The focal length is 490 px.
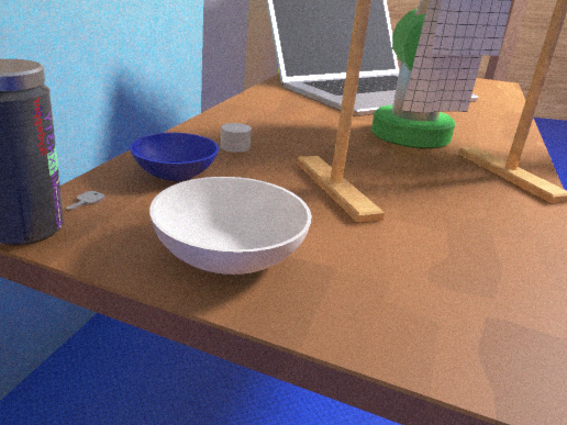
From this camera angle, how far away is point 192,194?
1.522 feet

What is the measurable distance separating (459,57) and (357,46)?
0.14 metres

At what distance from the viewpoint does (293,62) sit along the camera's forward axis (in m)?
1.03

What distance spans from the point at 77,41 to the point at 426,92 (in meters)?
0.73

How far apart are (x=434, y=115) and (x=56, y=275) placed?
578 mm

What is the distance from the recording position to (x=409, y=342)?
0.36 m

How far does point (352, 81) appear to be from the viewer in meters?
0.52

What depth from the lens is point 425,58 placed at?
557 millimetres

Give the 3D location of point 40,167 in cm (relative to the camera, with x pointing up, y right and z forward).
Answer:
(3.7, -20.1, 38.7)

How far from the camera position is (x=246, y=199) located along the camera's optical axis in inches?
18.86

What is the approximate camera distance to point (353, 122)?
2.739 feet

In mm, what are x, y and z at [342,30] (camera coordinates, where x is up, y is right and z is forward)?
(411, 131, 1107)

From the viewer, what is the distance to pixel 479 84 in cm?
121.2

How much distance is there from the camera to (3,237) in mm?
398

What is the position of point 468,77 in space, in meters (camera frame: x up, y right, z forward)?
(0.157, 0.213, 0.587)
